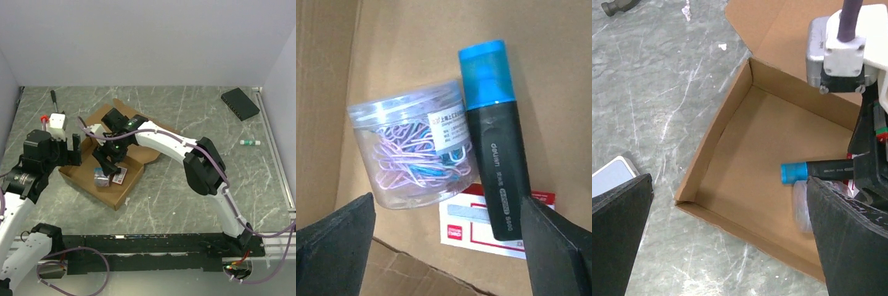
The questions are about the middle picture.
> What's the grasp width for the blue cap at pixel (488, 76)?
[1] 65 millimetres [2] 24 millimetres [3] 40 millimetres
2
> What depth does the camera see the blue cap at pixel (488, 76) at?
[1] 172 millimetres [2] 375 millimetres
1
